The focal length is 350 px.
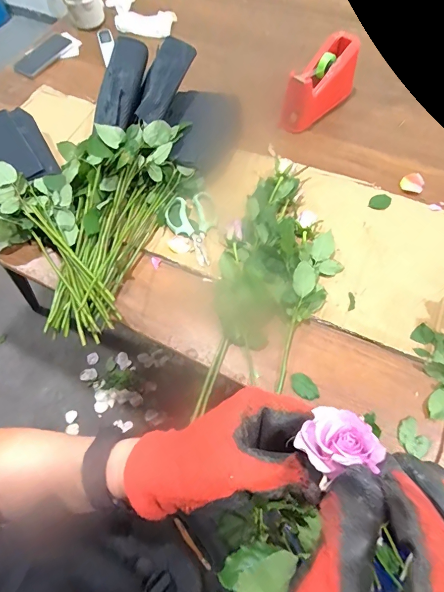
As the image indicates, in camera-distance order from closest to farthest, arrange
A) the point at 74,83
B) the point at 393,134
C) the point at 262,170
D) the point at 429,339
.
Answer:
the point at 429,339 < the point at 262,170 < the point at 393,134 < the point at 74,83

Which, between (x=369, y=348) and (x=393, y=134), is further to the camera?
(x=393, y=134)

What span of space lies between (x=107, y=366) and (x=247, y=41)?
117.6 cm

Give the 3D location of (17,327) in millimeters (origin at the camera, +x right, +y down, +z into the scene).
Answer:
(-879, 134, 1518)

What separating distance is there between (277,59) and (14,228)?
34.01 inches

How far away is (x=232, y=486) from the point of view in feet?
0.672

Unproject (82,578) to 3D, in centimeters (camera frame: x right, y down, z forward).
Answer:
(-9.9, 20.1, 25.1)

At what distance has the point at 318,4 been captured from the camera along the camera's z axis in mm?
1209

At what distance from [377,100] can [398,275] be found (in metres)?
0.548

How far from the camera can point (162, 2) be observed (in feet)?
3.981

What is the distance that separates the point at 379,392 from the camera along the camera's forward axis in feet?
1.763

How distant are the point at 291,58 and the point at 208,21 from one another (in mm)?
341

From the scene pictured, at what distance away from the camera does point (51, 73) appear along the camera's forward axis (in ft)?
3.310

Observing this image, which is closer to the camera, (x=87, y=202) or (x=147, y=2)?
(x=87, y=202)

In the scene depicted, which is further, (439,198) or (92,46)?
(92,46)

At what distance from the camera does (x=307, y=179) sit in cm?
72.0

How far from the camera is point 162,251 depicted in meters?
0.657

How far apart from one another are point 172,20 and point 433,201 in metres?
1.009

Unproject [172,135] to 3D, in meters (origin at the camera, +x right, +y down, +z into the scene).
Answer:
(-0.100, -0.322, 0.708)

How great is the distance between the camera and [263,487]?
0.665 ft

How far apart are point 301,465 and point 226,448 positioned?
45mm

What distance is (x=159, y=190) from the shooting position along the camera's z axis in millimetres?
692

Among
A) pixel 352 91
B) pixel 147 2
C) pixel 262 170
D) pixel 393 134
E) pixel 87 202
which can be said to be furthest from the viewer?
pixel 147 2
